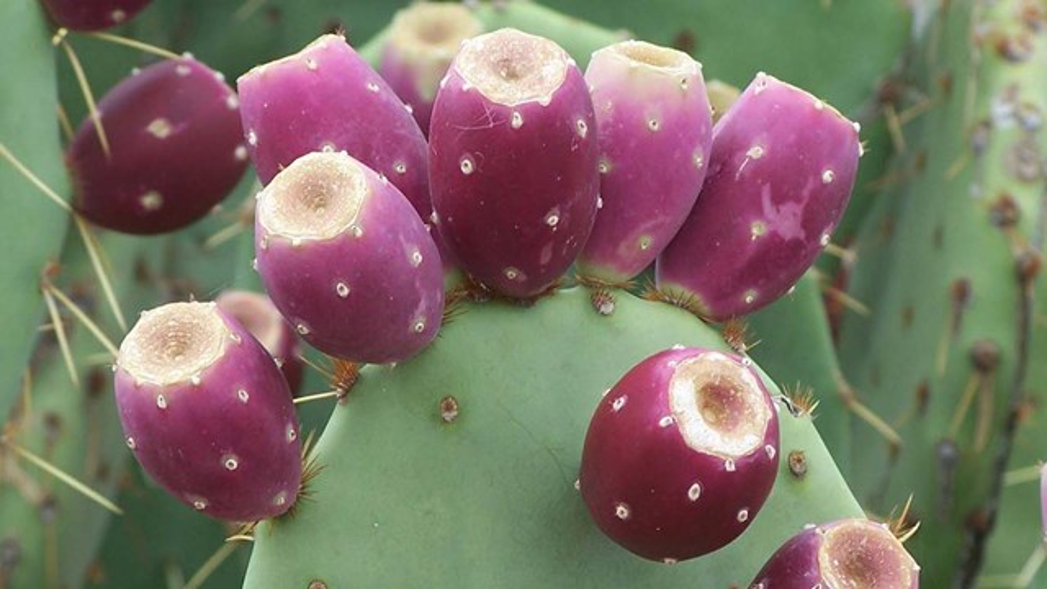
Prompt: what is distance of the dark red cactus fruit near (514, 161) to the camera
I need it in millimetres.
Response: Depth: 618 millimeters.

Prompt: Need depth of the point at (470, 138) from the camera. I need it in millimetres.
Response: Close to 618 millimeters.

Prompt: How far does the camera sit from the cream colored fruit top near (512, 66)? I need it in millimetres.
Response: Its depth is about 623 millimeters.

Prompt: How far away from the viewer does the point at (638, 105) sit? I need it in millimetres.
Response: About 660 millimeters.

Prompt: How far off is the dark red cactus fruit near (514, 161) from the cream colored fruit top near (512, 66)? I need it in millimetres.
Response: Straight line: 24 millimeters.

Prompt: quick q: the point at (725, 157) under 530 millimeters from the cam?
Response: no

